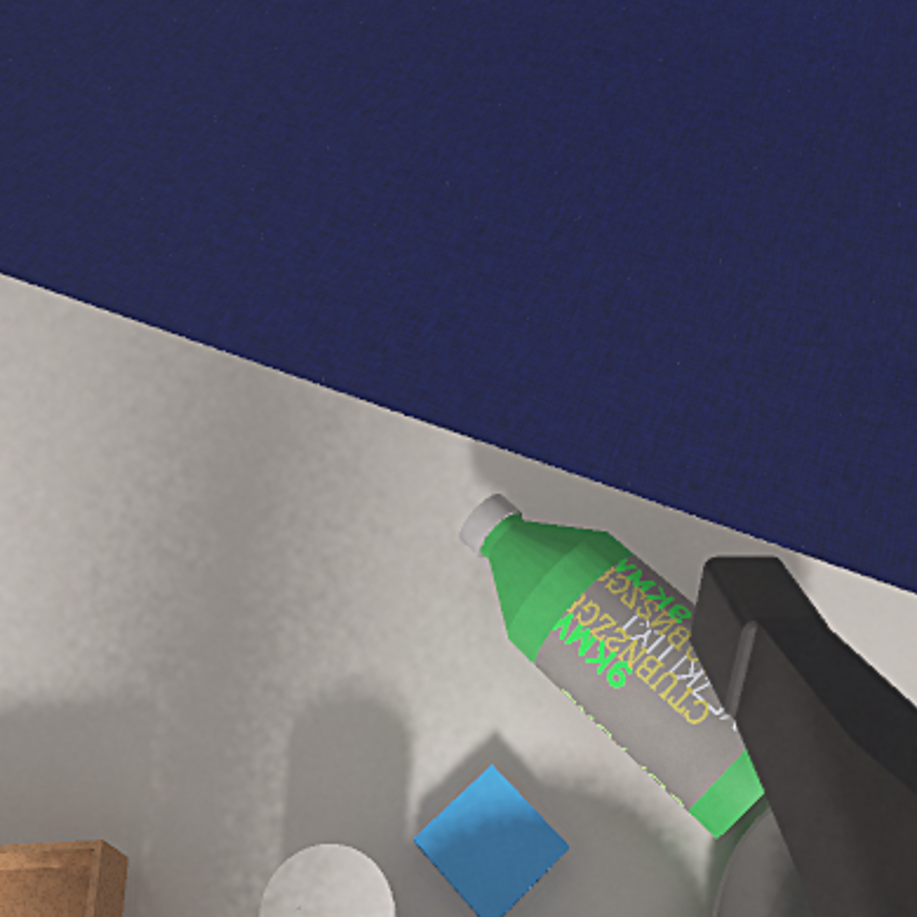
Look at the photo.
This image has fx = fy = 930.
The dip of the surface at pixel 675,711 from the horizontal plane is 34°.
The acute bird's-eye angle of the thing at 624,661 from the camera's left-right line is 46°.
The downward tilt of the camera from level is 56°.
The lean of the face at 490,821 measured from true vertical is 90°.
